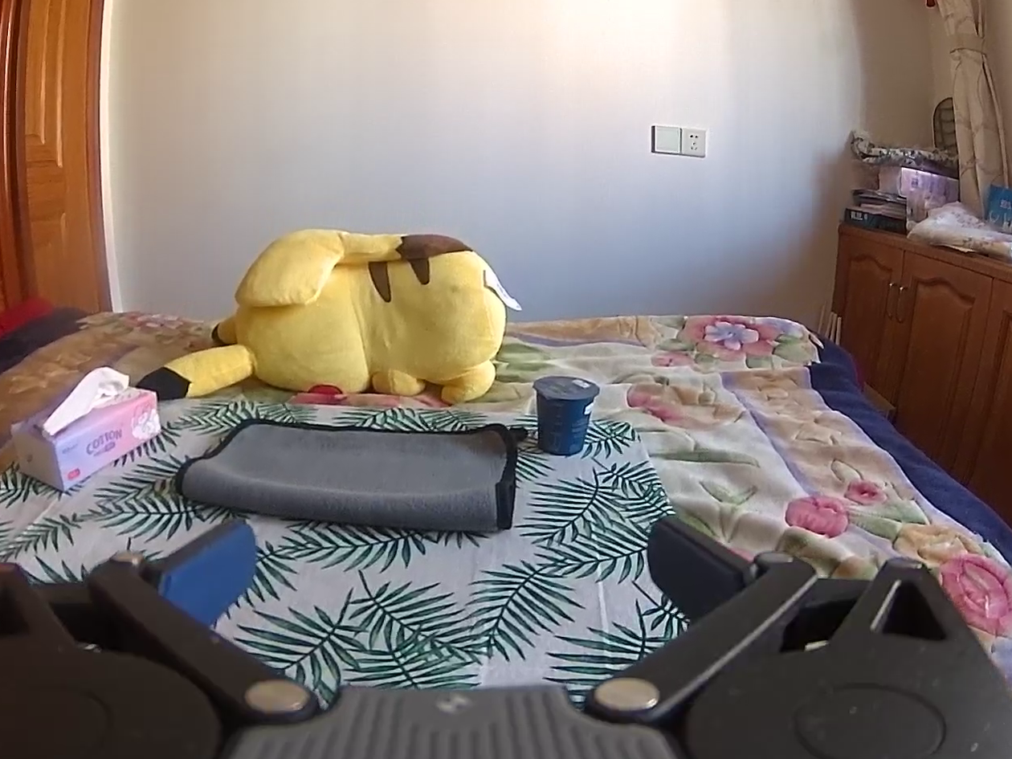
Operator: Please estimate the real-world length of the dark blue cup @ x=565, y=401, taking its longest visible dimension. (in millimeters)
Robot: 82 mm
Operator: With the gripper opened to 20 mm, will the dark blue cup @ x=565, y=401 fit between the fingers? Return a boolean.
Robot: False
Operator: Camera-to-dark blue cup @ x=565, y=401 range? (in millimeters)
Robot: 584 mm
